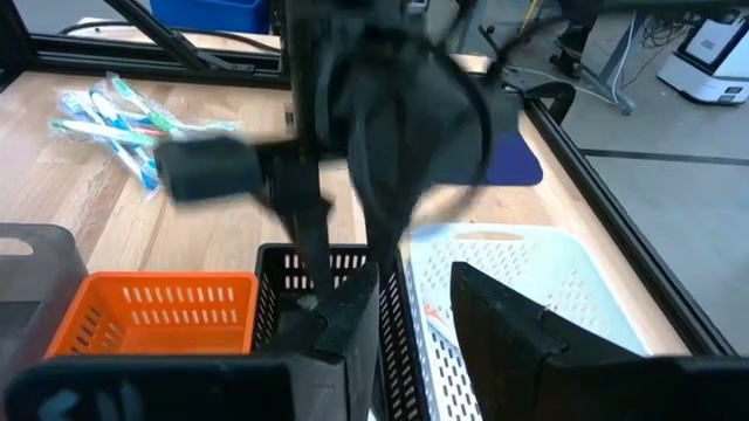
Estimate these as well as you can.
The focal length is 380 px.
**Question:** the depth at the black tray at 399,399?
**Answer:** 10.0 inches

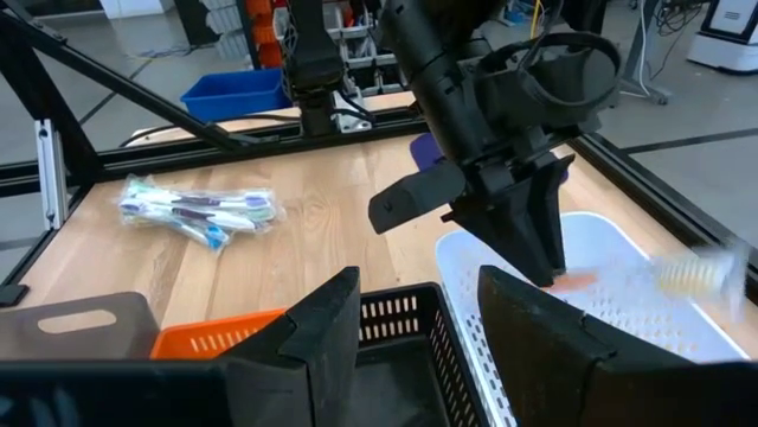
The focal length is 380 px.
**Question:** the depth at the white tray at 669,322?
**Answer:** 10.0 inches

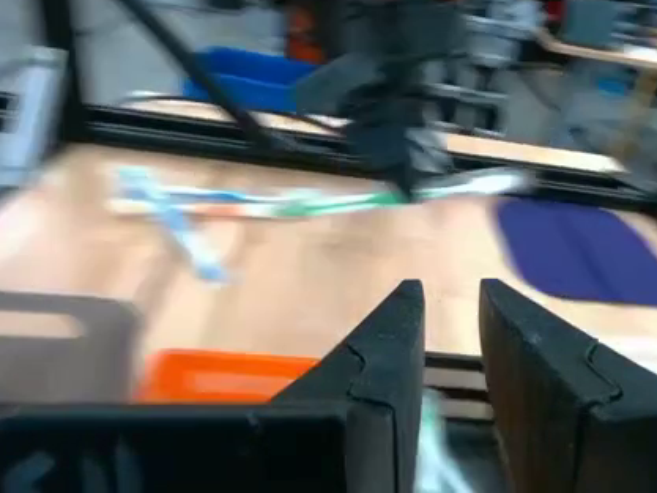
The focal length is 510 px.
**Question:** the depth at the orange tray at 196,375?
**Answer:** 11.3 inches

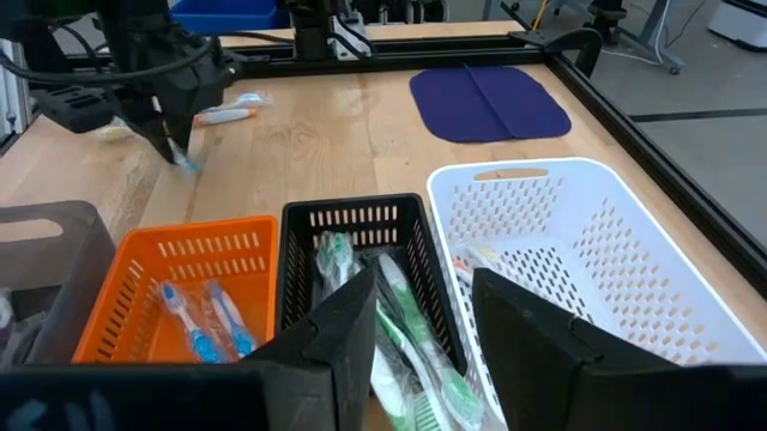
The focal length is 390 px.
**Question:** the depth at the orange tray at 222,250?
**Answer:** 11.9 inches

